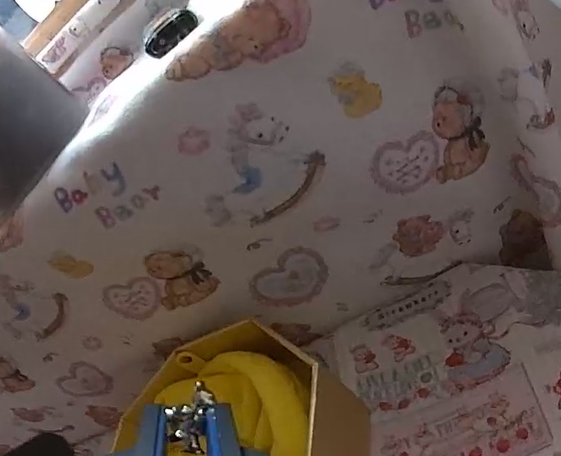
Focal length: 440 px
Input: the depth at the point at (x=287, y=200) in millimetres? Tell me briefly.
Output: About 162mm.
Input: Estimate the distance from the camera to the point at (x=237, y=324). In millimetres, please. Tell me briefly.
Output: Somewhere near 187mm.
Input: How far is the point at (x=42, y=383) from where the picture was taken in millimetres? Tell me briefly.
Output: Roughly 215mm from the viewpoint.
Input: Estimate the camera's range to the point at (x=139, y=33). In millimetres, please. Answer in a sentence.
Output: The depth is 214mm.
